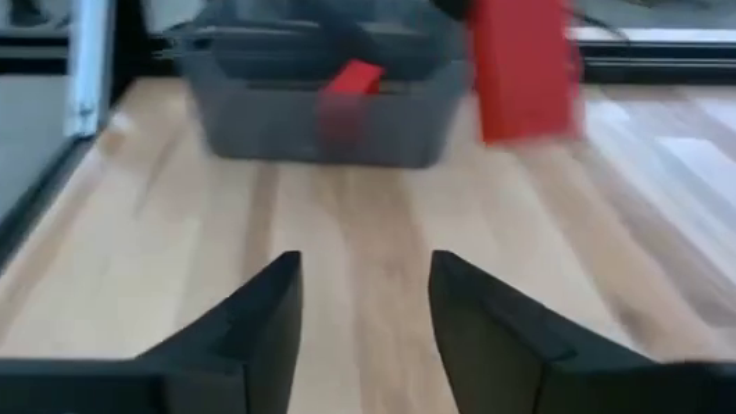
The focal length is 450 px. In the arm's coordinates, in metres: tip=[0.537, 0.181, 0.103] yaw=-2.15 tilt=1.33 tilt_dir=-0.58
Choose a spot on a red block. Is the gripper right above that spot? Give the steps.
Red block: at (522, 39)
Going straight down, the gripper lands: below the image
Offset right in the image: about 0.044 m
Offset up in the image: about 0.044 m
Image right, in the arm's axes = (cos(yaw), sin(yaw)) = (cos(-2.15), sin(-2.15)) = (-0.547, -0.837)
Image up, in the arm's axes = (-sin(yaw), cos(yaw)) = (0.837, -0.547)
Move = offset right * image right + offset up * image up = 0.044 * (-0.547, -0.837) + 0.044 * (0.837, -0.547) = (0.013, -0.061) m
Target = tip + move = (0.537, 0.181) + (0.013, -0.061) = (0.550, 0.120) m
Distance to move = sqrt(0.013^2 + (-0.061)^2) = 0.062 m
Lined up (within 0.02 m)? 0.062 >= 0.02, so no
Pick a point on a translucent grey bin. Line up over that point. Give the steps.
Translucent grey bin: at (292, 114)
Going straight down, the gripper lands: below the image
Offset right in the image: about -0.032 m
Offset up in the image: about 0.197 m
Image right, in the arm's axes = (cos(yaw), sin(yaw)) = (cos(-2.15), sin(-2.15)) = (-0.547, -0.837)
Image up, in the arm's axes = (-sin(yaw), cos(yaw)) = (0.837, -0.547)
Move = offset right * image right + offset up * image up = -0.032 * (-0.547, -0.837) + 0.197 * (0.837, -0.547) = (0.182, -0.081) m
Target = tip + move = (0.537, 0.181) + (0.182, -0.081) = (0.719, 0.100) m
Distance to move = sqrt(0.182^2 + (-0.081)^2) = 0.199 m
Lined up already (within 0.02 m)? 0.199 >= 0.02, so no
